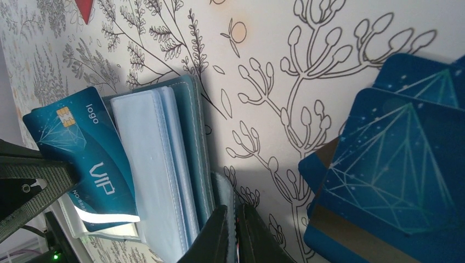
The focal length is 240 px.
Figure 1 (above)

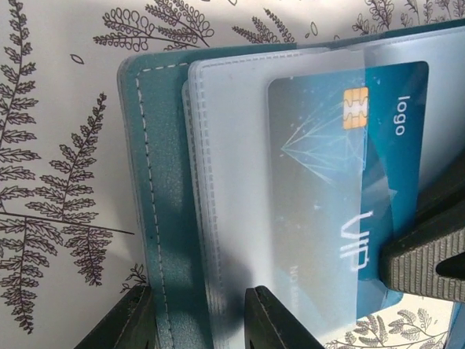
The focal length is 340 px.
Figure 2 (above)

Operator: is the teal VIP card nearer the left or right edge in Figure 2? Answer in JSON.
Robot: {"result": "right"}
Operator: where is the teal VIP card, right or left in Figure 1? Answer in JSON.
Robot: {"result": "left"}
